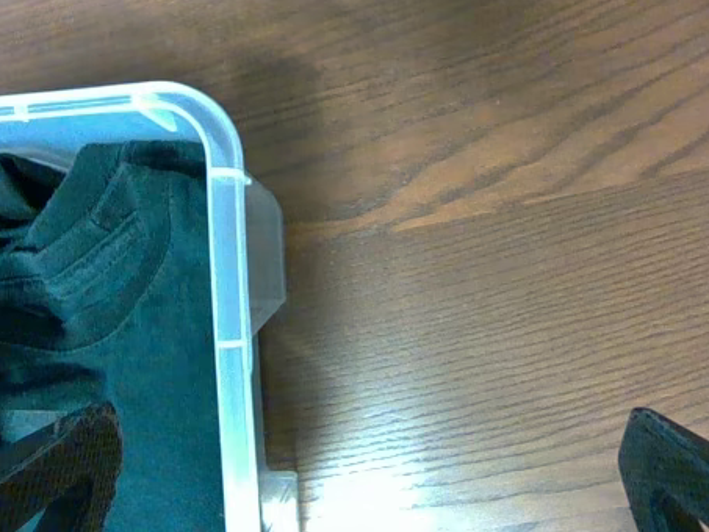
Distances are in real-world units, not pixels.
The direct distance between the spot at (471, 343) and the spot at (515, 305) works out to 3 cm.
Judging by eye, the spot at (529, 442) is 29 cm from the camera.
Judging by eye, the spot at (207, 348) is 18 cm from the camera.
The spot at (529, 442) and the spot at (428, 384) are 7 cm apart.
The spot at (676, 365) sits 28 cm from the camera.
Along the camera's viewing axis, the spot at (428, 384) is 30 cm out.
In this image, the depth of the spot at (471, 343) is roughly 29 cm.
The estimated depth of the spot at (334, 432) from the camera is 30 cm.
